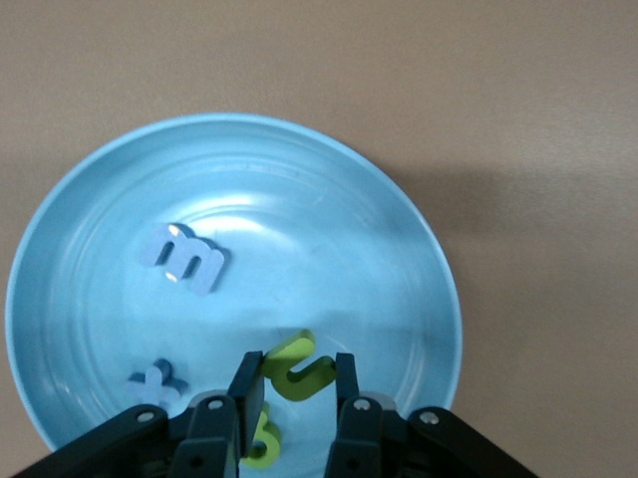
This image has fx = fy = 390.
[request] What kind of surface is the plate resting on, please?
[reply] A plain tan or brown surface.
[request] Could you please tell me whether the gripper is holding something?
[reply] Yes, it is.
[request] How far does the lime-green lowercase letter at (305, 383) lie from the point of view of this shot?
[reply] Estimated at 149 mm.
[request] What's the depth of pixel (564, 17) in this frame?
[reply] The depth is 168 mm.
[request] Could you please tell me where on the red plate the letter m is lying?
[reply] The plate is actually blue; the m is on its left side.
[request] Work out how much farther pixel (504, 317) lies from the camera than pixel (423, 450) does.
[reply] Pixel (504, 317) sits 88 mm further back.
